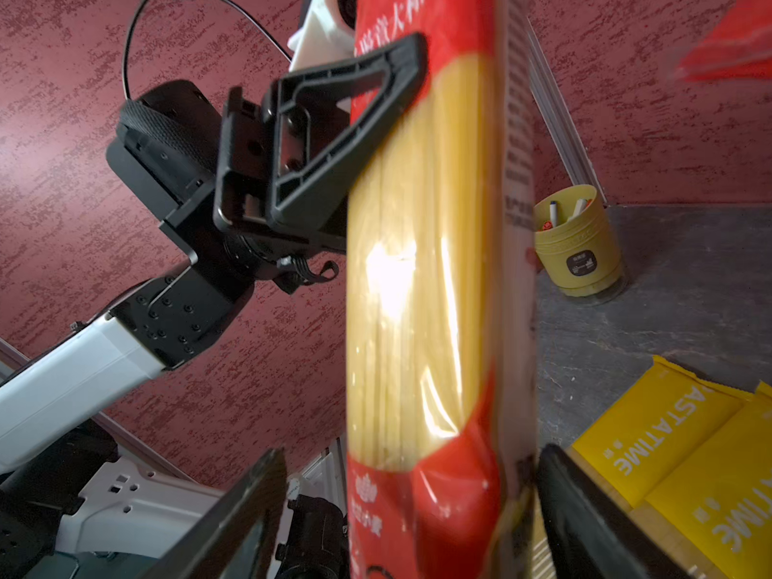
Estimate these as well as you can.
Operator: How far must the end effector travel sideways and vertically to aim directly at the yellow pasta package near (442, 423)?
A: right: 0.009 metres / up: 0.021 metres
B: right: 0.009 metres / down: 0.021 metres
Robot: A
